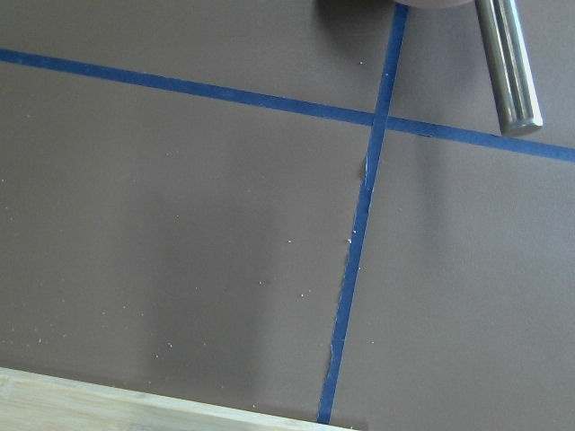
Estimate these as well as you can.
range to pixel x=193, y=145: 12.8 inches
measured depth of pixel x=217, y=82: 12.8 inches
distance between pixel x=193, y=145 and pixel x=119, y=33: 4.2 inches
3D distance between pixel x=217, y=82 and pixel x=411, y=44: 6.0 inches
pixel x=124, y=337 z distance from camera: 12.9 inches
